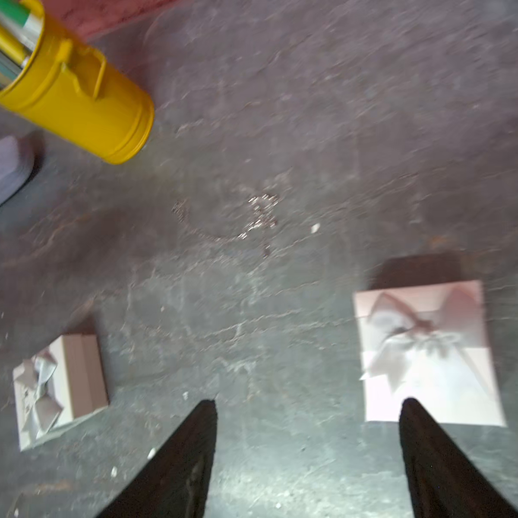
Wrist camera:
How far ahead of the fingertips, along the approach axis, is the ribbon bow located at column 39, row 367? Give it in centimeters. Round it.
About 13 cm, forward only.
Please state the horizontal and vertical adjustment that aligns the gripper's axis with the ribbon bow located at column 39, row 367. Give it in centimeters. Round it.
Go 25 cm to the left and 12 cm down.
